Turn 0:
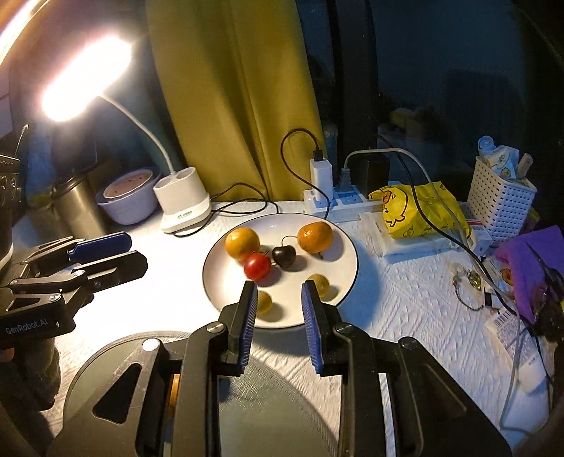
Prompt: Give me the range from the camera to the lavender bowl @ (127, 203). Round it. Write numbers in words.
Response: Thirteen inches.

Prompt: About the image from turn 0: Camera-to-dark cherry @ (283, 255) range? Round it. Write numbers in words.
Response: Ten inches.

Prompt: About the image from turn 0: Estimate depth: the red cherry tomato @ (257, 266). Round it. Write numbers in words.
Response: Nine inches.

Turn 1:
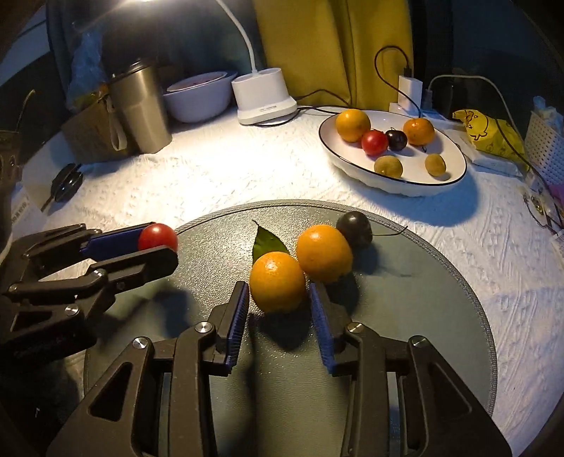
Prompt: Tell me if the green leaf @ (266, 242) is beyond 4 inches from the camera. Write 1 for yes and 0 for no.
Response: 1

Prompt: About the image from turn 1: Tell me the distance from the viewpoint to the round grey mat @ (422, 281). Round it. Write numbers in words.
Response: Five inches.

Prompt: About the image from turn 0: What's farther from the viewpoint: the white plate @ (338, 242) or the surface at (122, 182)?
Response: The surface at (122, 182).

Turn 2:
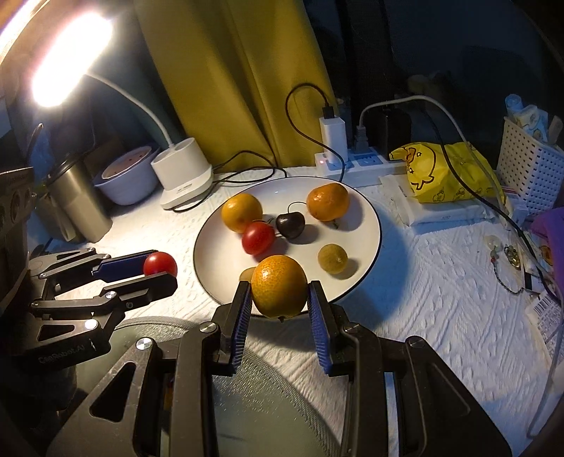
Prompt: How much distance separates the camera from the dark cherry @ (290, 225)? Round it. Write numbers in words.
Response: Eight inches.

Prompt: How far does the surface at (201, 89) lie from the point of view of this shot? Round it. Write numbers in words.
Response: Ten inches.

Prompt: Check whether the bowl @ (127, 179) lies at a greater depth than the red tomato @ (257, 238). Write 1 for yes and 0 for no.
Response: 1

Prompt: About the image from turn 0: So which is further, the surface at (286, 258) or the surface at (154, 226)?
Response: The surface at (154, 226).

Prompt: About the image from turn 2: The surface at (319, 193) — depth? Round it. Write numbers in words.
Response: Eight inches.

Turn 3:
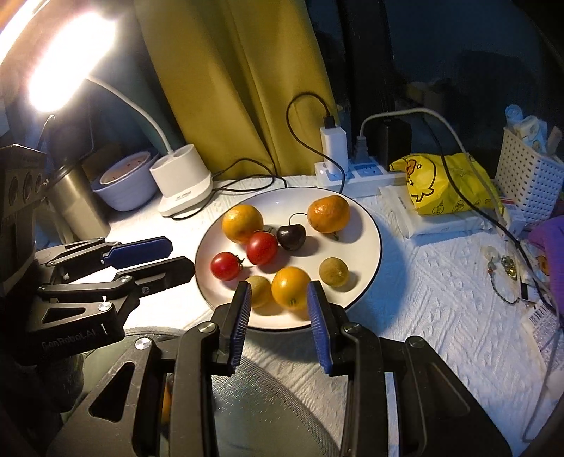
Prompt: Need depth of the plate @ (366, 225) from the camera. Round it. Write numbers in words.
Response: Eight inches.

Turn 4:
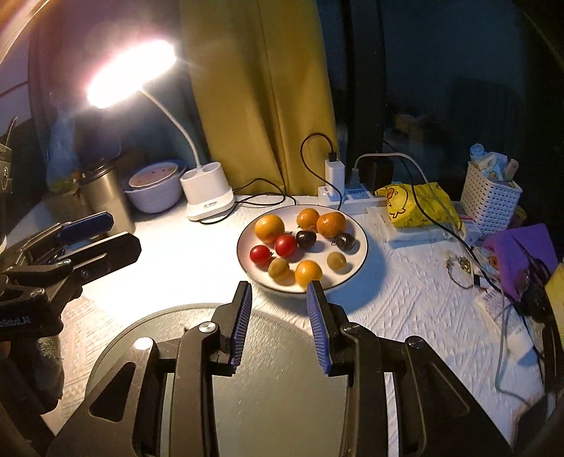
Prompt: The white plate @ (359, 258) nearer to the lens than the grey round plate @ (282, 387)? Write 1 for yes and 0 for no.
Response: 0

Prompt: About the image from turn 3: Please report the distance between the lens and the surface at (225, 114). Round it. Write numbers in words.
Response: Eleven inches.

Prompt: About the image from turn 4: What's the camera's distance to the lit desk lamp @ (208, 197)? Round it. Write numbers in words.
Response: Seventeen inches.

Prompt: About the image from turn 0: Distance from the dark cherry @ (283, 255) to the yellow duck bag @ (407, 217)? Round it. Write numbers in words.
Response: Six inches.

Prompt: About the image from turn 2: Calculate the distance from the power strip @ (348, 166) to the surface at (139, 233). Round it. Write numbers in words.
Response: Thirteen inches.

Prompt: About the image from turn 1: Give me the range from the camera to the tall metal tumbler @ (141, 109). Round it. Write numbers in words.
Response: Ten inches.

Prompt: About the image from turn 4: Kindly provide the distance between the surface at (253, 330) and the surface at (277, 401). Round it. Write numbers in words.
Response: Three inches.

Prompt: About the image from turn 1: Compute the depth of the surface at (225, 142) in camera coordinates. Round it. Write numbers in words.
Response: Eleven inches.

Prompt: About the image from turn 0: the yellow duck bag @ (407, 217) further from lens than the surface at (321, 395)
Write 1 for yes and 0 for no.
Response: 1

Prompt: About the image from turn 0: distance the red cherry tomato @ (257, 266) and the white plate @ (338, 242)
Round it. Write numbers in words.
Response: Four inches.

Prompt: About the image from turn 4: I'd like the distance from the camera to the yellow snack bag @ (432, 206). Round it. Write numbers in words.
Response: Eleven inches.

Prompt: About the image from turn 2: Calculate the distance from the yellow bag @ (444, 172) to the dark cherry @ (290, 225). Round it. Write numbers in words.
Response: Seven inches.

